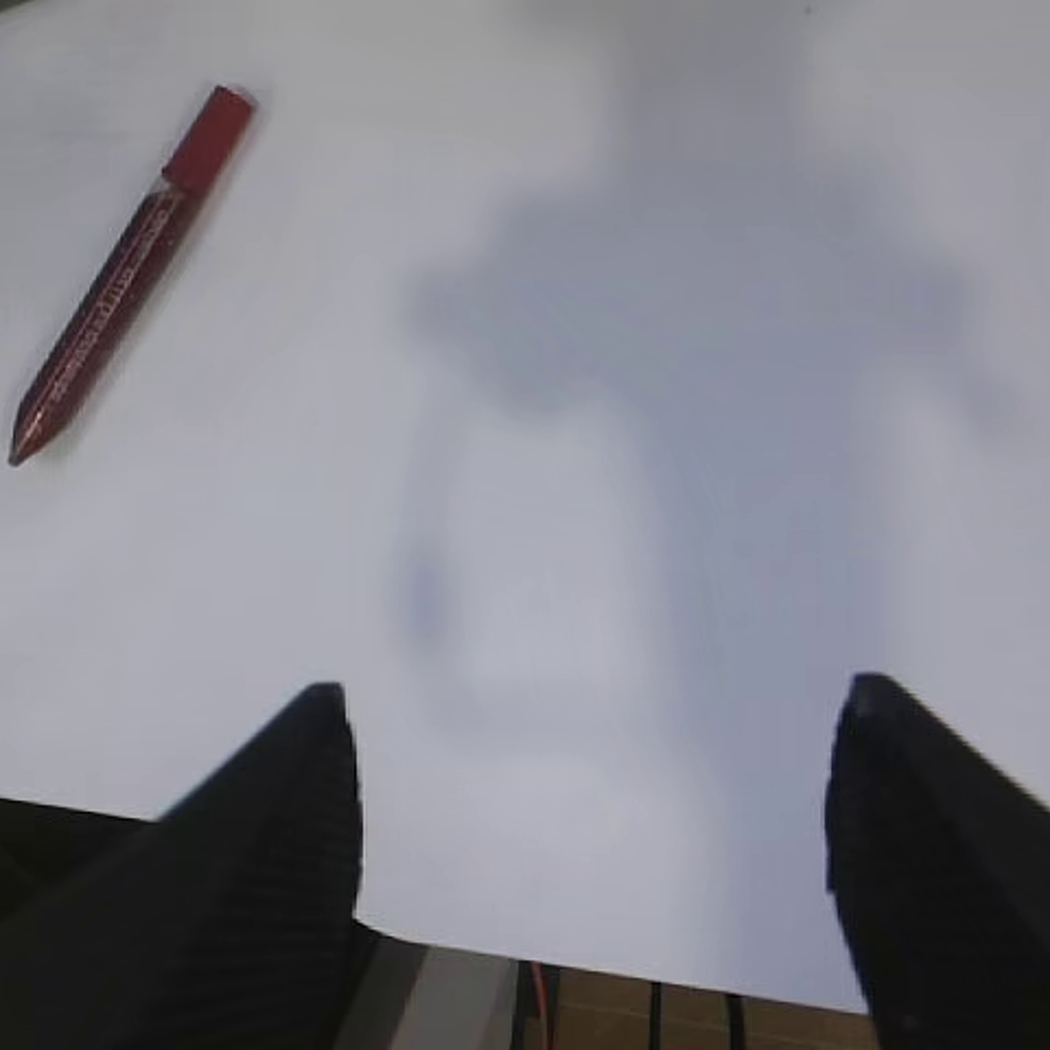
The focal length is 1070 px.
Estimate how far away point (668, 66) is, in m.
0.328
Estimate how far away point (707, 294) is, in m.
0.330
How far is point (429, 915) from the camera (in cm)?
33.5
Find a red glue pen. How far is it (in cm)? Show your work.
Pixel: (130, 267)
Edge pixels: (13, 465), (241, 92)
Size in pixels = √((241 − 13)² + (465 − 92)²) = 437 px
Actual size ≈ 13.1 cm
Depth = focal length × actual size ÷ size in pixels = 1070 × 13.1 ÷ 437 = 32.1 cm
